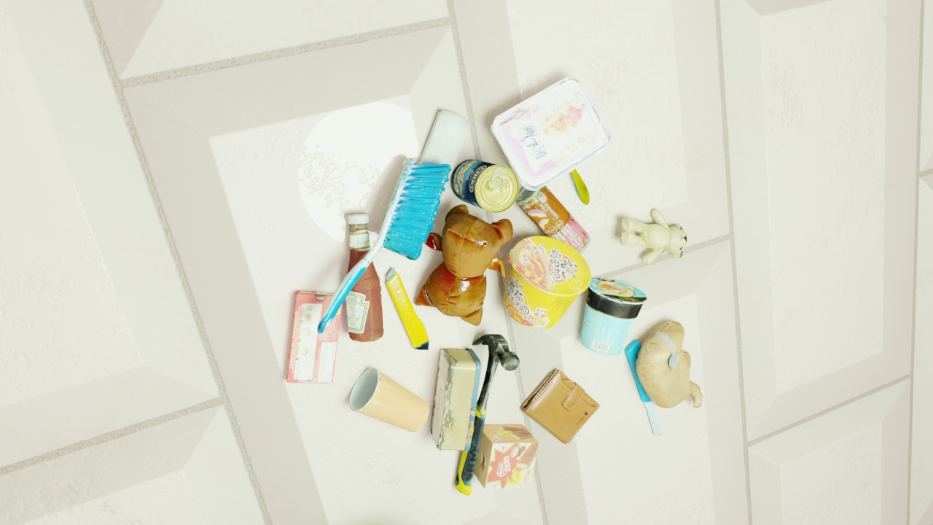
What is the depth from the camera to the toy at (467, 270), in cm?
110.0
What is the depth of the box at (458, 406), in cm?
117.1
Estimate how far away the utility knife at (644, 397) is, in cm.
135.7
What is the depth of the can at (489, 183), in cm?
108.0
